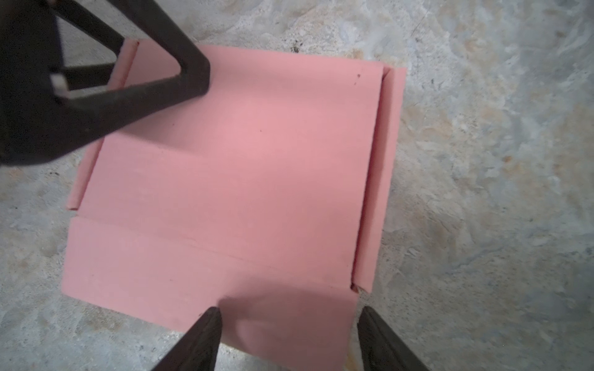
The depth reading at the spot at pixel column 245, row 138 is 106 mm.
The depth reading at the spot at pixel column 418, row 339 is 117 mm.
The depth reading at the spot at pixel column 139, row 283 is 105 mm.
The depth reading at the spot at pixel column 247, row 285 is 95 mm.
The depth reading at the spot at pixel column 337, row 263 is 90 mm.
